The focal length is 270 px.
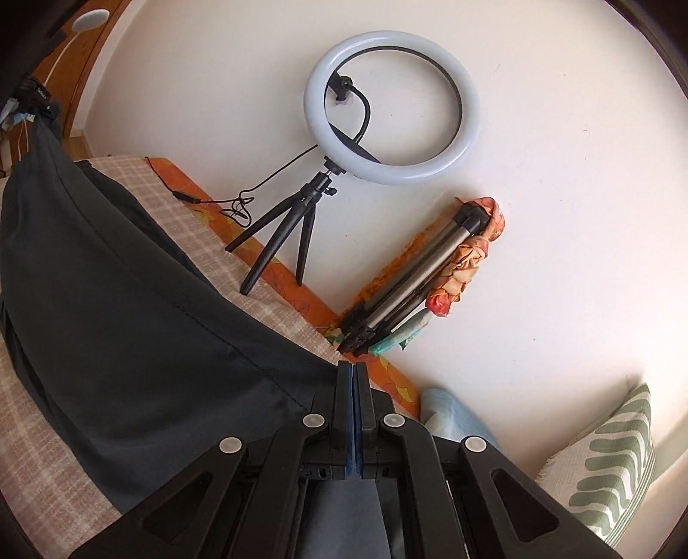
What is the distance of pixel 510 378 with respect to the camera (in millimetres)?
427

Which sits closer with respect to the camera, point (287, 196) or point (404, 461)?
point (404, 461)

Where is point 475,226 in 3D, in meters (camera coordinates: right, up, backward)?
(0.167, 0.094, -0.312)

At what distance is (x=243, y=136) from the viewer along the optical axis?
42.9 cm

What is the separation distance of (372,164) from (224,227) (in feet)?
1.012

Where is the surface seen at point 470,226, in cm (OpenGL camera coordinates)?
(16.1, 9.3, -31.4)

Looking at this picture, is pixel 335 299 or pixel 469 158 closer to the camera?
pixel 469 158

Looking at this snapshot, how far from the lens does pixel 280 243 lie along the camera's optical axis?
1.196 feet

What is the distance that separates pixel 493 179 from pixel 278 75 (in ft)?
1.412

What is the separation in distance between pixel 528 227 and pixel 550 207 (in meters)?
0.053

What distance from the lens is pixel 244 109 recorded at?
404 mm

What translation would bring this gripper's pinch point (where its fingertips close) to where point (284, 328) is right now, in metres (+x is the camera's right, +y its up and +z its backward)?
(-0.094, -0.008, -0.244)

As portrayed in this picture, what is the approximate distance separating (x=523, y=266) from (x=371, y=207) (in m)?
0.269

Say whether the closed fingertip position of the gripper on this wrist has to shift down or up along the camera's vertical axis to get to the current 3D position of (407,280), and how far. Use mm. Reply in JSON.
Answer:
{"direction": "up", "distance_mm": 61}

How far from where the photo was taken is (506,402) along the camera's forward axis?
44.6 centimetres

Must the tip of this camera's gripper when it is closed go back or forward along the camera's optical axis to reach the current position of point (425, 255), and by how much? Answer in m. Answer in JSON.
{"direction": "forward", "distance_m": 0.234}

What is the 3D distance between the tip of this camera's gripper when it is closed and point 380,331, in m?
0.286

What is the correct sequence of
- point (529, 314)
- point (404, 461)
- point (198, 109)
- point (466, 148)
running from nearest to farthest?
point (404, 461) → point (466, 148) → point (529, 314) → point (198, 109)

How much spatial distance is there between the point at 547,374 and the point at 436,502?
52.4cm

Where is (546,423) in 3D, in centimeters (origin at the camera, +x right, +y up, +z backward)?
(45.0, -28.6, -42.6)

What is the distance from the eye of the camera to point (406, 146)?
0.344 meters

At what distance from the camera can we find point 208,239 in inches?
15.46

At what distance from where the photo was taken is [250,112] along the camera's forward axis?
405mm

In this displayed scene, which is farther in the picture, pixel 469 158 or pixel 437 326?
pixel 437 326

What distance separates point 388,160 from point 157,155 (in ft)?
2.136

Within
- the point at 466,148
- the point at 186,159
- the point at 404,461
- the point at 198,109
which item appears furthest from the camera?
the point at 186,159

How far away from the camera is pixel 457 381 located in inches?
18.35
